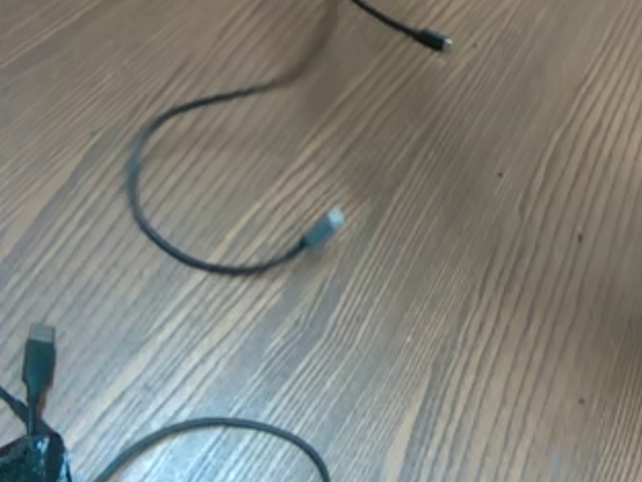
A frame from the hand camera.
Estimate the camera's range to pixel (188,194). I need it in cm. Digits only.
48
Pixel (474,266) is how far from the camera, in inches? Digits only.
19
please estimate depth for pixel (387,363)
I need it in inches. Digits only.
17
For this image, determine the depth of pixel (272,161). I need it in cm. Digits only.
50
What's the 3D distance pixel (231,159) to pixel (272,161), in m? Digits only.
0.03
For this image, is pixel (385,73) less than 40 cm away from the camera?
no
